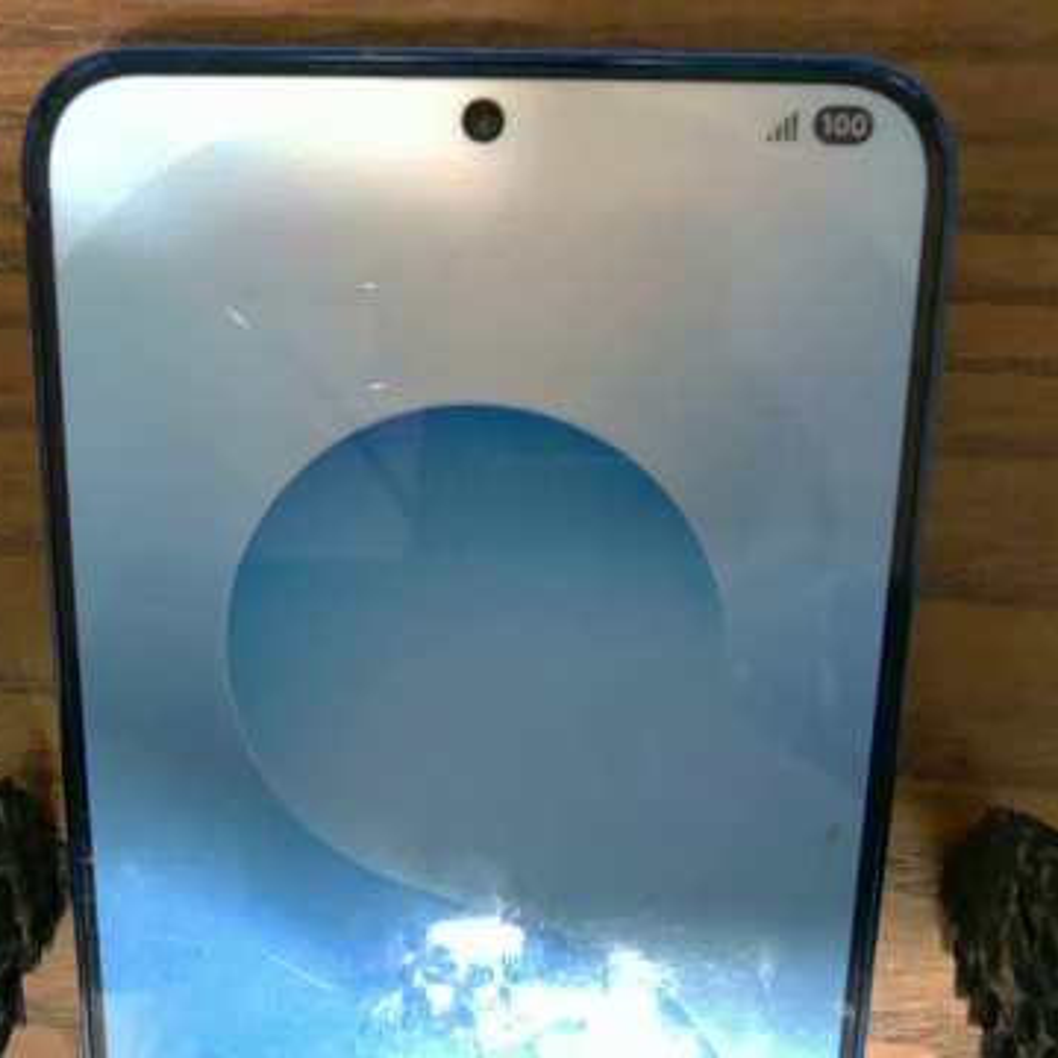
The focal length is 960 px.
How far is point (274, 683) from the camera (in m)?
0.09
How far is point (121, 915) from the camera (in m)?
0.09
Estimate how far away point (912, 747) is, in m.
0.09
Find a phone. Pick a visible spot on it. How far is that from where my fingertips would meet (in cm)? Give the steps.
Where the fingertips would meet: at (493, 868), depth ≈ 9.5 cm
Phone: at (486, 307), depth ≈ 8.0 cm
Ahead = object depth - fingertip depth = 8.0 - 9.5 = -1.5 cm
Right of the fingertips ≈ 0.0 cm
Down from the fingertips ≈ -5.2 cm
Total distance = sqrt(ahead^2 + right^2 + down^2) = sqrt((-1.5)^2 + 0.0^2 + (-5.2)^2) = 5.4 cm
